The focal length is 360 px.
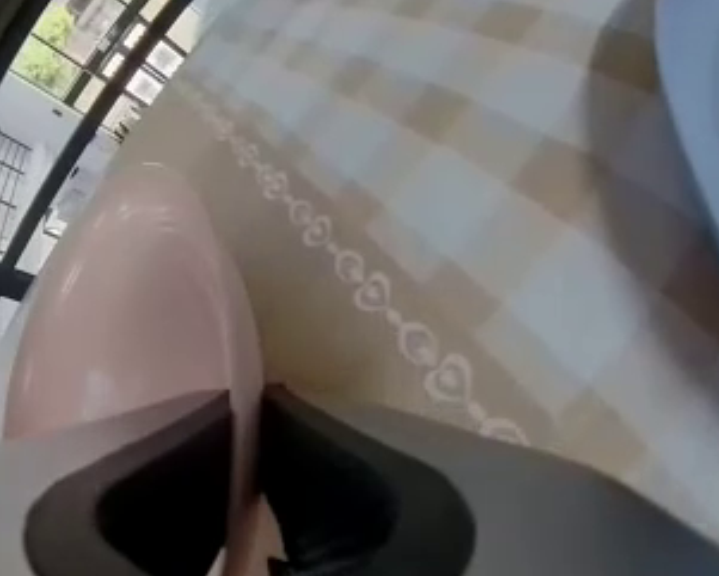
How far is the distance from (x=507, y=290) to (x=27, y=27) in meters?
0.655

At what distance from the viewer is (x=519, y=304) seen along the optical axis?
0.476 feet

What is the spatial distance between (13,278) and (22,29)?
496mm

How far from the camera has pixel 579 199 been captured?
141mm

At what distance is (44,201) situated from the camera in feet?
1.602

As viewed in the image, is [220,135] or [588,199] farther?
[220,135]

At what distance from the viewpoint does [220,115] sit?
0.939 ft

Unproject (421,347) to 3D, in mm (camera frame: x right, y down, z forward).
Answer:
(26, 25, 159)

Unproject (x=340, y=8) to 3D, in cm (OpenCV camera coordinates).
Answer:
(-0.3, -22.7, 24.6)

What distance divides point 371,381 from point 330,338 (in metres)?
0.029

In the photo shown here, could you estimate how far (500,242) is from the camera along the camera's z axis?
15.4 centimetres

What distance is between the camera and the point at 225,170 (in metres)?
0.259

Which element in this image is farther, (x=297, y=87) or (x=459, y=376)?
(x=297, y=87)

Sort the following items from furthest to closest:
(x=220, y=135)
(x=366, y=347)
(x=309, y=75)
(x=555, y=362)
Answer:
1. (x=220, y=135)
2. (x=309, y=75)
3. (x=366, y=347)
4. (x=555, y=362)

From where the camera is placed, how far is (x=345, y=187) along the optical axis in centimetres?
19.9

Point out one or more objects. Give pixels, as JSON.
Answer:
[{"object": "pink plate", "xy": [130, 299]}]

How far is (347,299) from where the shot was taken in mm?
181

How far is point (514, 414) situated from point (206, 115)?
1.102 ft
